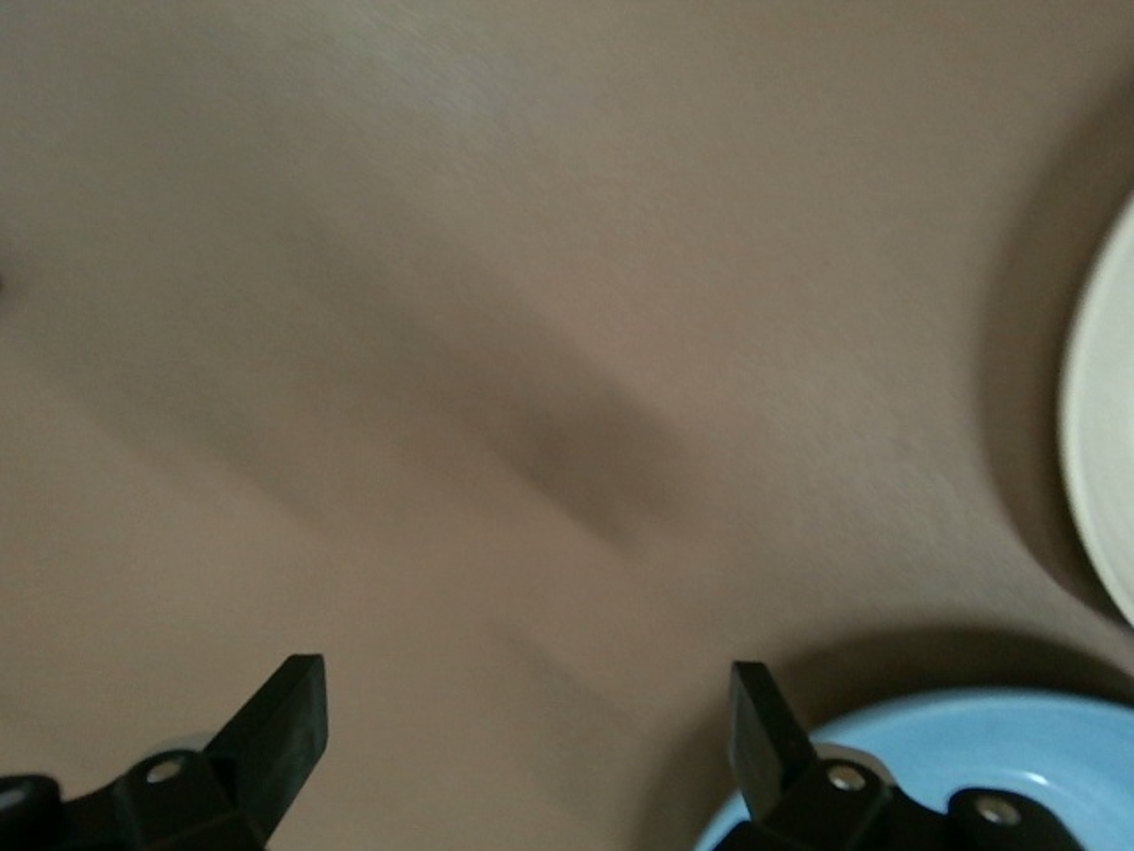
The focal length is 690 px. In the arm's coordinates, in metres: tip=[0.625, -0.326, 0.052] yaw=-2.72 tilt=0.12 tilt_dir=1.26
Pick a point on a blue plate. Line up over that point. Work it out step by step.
Blue plate: at (1056, 749)
Going straight down, the gripper lands at: (555, 592)
Offset right in the image ≈ 0.156 m
Offset up in the image ≈ -0.046 m
Image right, in the arm's axes = (cos(yaw), sin(yaw)) = (cos(-2.72), sin(-2.72)) = (-0.912, -0.409)
Image up, in the arm's axes = (-sin(yaw), cos(yaw)) = (0.409, -0.912)
Move = offset right × image right + offset up × image up = 0.156 × (-0.912, -0.409) + (-0.046) × (0.409, -0.912) = (-0.161, -0.022) m
New position = tip + move = (0.625, -0.326) + (-0.161, -0.022) = (0.464, -0.348) m
Distance to move = √((-0.161)² + (-0.022)²) = 0.162 m
Lined up to begin with (within 0.02 m)? 0.162 ≥ 0.02, so no
